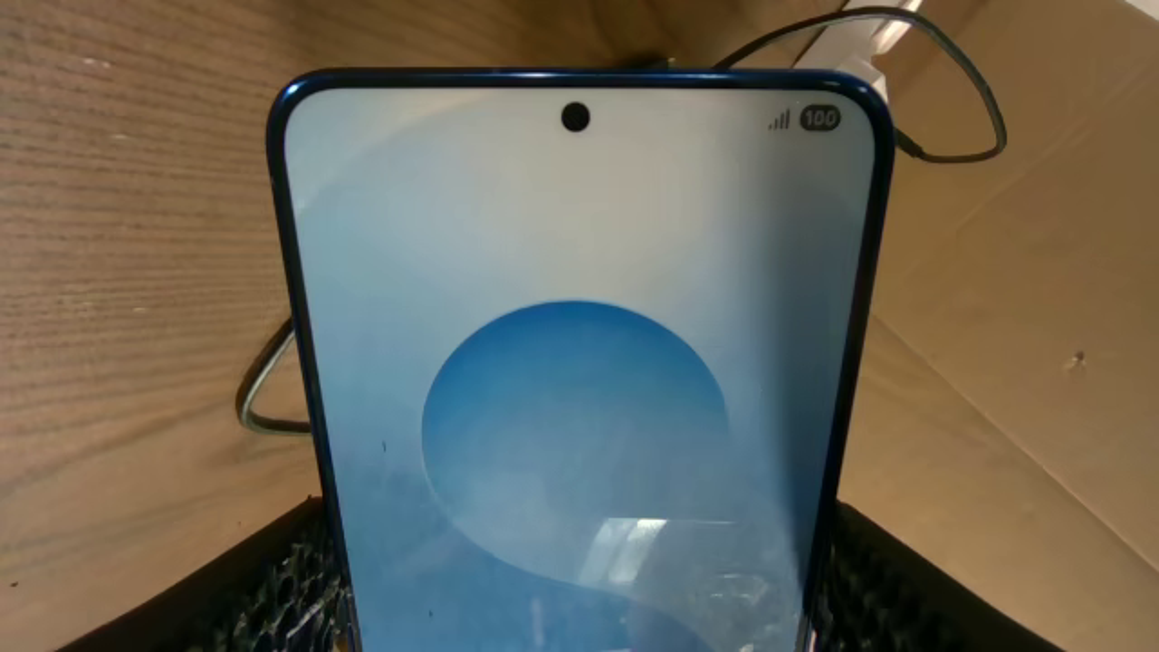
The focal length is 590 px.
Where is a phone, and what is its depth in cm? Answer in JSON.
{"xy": [582, 241], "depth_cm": 7.2}
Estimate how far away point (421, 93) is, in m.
0.068
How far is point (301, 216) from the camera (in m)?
0.072
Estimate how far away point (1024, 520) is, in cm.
71.3
